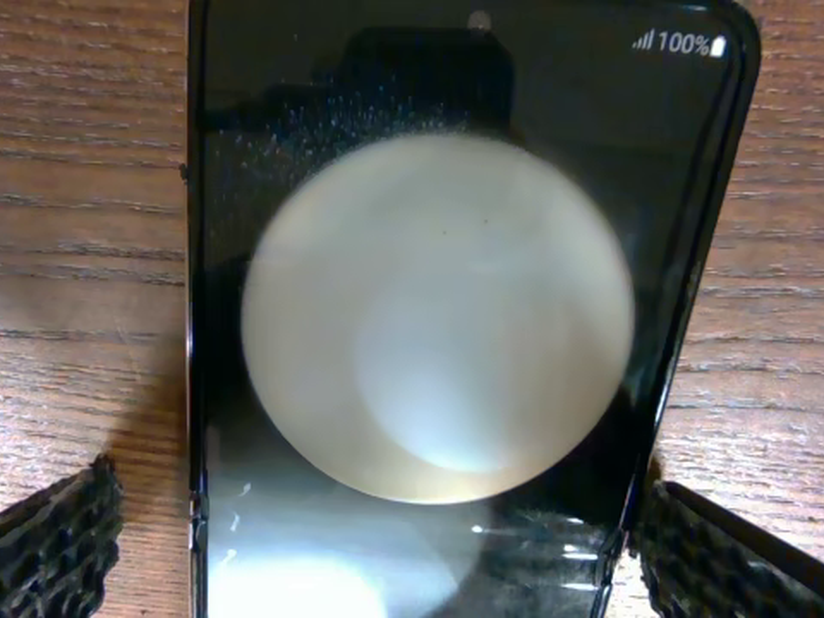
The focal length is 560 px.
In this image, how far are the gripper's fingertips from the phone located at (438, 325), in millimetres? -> Roughly 36 millimetres
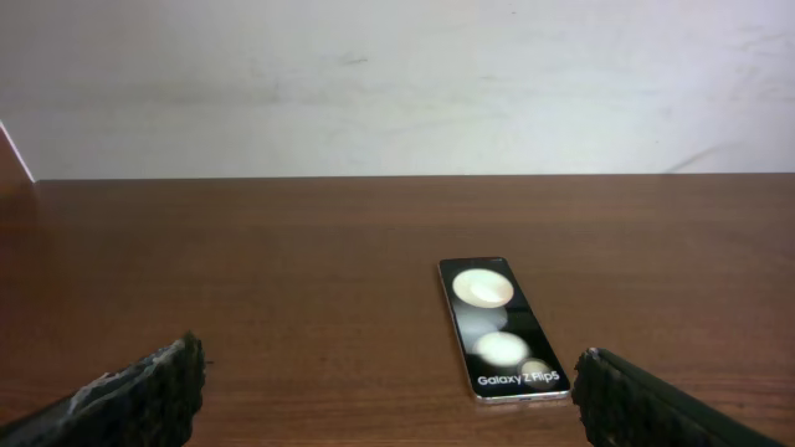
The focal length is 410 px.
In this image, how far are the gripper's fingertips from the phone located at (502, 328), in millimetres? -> Roughly 264 millimetres
